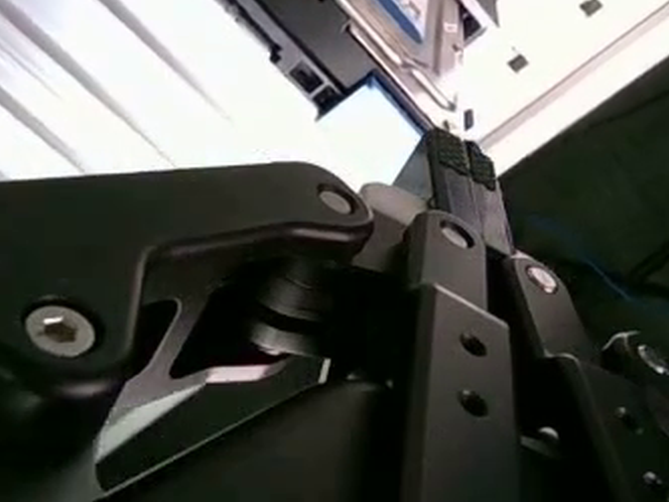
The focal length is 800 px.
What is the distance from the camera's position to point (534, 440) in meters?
0.097

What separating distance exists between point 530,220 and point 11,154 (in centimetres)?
103.4

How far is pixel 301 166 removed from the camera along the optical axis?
0.120 metres

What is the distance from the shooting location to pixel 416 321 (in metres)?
0.096

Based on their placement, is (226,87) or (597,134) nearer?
(226,87)

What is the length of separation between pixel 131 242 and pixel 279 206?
0.96 inches

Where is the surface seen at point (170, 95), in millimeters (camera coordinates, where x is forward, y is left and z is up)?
(388, 78, 74)

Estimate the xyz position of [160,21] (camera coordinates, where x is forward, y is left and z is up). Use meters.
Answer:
(0.367, 0.078, 0.104)

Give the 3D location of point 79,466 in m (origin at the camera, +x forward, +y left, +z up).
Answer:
(0.076, 0.024, -0.020)

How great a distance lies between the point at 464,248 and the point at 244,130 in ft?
0.934

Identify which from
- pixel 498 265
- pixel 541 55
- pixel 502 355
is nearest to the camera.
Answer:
pixel 502 355

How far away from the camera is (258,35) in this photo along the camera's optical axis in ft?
0.663

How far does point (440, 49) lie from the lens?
9.67 inches

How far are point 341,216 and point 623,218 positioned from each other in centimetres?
127.3

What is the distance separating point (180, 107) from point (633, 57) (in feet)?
0.696

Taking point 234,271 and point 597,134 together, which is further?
point 597,134

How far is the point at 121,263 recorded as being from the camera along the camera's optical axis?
0.085 m

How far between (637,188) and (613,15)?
0.992 metres

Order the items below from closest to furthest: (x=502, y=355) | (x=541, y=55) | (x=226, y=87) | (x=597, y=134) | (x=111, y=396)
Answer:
(x=111, y=396)
(x=502, y=355)
(x=541, y=55)
(x=226, y=87)
(x=597, y=134)

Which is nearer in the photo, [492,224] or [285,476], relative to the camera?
[285,476]

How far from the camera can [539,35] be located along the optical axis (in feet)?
1.135

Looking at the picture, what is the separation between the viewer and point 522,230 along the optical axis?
4.387 feet

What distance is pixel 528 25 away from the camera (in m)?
0.344
